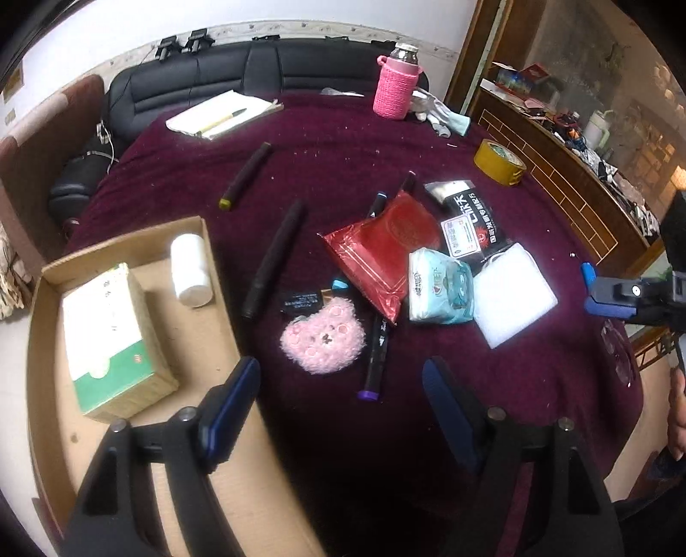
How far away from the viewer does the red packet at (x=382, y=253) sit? about 8.2 inches
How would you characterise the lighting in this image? Bright, fairly even indoor lighting.
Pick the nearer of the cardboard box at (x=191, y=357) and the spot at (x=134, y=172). the cardboard box at (x=191, y=357)
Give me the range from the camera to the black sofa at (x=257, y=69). about 36.2 inches
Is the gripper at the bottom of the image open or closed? The gripper is open.
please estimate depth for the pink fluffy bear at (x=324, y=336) about 6.8 inches
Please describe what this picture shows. A gripper reaches over a table covered with a dark purple cloth, on which various household items and an open cardboard box are placed, with a black sofa behind it.
